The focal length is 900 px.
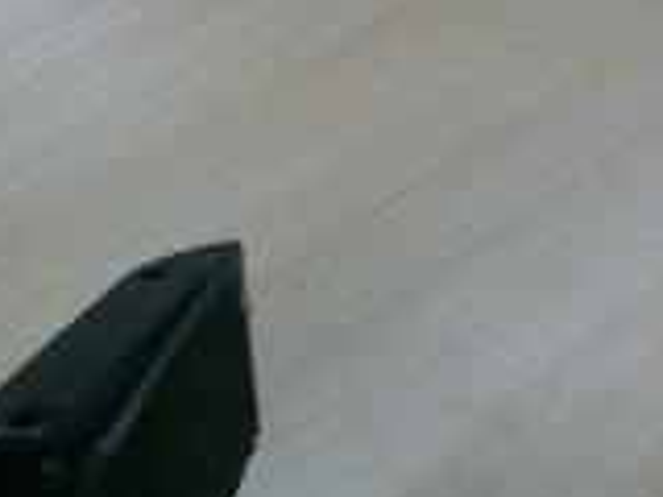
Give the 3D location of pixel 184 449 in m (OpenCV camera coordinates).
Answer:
(-0.012, 0.018, 0.084)

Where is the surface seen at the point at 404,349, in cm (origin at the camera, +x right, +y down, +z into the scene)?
(1.2, 1.6, 14.2)

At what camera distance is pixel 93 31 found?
19.1cm

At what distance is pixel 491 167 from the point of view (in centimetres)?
15.8

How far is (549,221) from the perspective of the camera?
150 mm

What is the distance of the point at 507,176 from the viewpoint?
15.6cm

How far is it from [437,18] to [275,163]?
0.149 ft

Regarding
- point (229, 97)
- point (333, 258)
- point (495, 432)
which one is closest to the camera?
point (495, 432)

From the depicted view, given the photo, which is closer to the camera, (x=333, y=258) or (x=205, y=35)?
(x=333, y=258)

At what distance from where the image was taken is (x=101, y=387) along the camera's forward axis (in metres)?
0.07

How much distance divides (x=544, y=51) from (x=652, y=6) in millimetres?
26

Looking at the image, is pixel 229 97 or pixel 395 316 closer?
pixel 395 316

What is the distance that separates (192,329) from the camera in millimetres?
85

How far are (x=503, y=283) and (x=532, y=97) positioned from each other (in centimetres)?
4.1

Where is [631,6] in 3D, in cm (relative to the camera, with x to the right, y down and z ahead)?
(6.1, -4.9, 17.3)

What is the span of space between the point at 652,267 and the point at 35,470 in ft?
0.34

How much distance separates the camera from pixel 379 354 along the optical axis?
14.2 cm

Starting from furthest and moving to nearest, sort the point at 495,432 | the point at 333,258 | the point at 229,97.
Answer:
the point at 229,97
the point at 333,258
the point at 495,432

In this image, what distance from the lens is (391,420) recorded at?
0.447ft

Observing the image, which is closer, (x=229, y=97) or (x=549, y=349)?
(x=549, y=349)

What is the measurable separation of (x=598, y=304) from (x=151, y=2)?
0.11 metres

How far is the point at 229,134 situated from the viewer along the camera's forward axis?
17.1 cm
